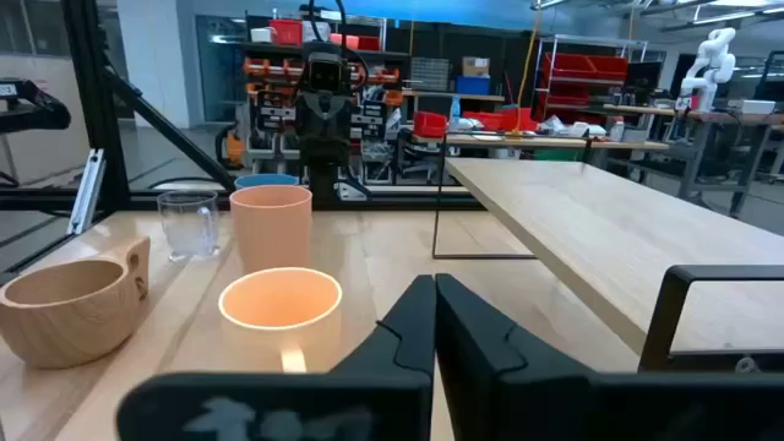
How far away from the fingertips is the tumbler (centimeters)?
Approximately 27.2 cm
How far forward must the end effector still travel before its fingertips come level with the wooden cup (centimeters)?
Approximately 16.9 cm
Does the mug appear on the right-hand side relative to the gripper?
Nope
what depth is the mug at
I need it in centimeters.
Approximately 32.2 cm
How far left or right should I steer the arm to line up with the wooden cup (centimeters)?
Left by 26.3 cm
